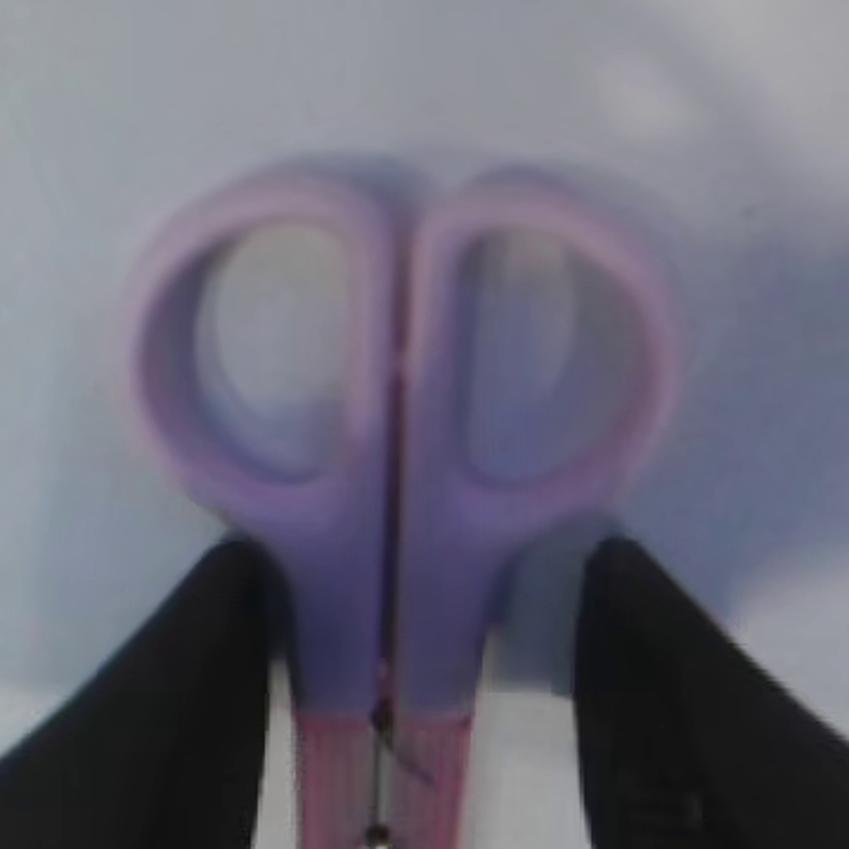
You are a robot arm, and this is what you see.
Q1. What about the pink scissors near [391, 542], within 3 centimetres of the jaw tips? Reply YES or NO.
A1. YES

